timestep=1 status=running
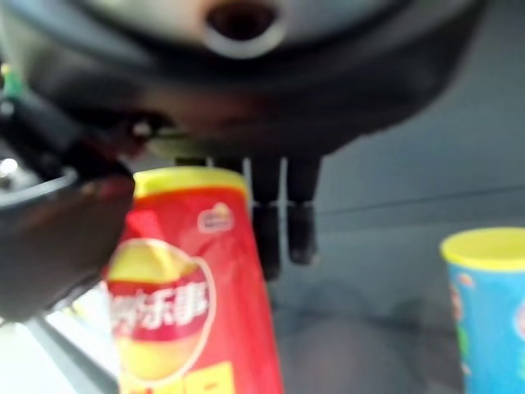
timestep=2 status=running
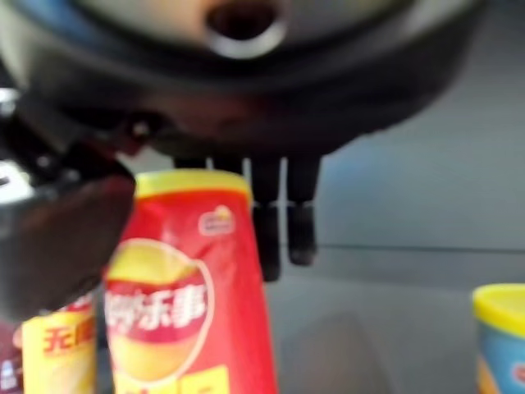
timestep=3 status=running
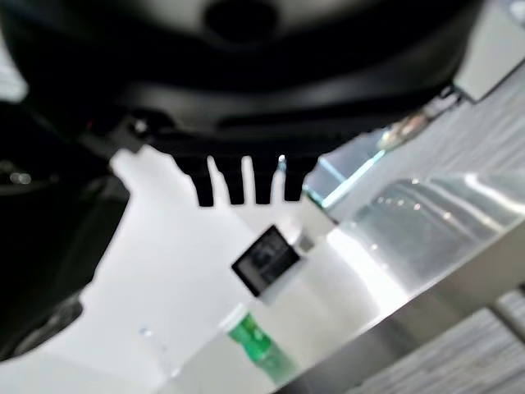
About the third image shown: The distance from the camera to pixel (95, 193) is 2.5in.
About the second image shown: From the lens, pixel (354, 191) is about 9.6in away.
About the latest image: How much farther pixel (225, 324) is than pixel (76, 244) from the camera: 11.3in.
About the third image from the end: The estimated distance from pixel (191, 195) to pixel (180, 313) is 1.4in.
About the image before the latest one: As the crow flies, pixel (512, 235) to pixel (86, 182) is 10.5in.
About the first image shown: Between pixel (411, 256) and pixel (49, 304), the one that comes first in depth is pixel (49, 304).
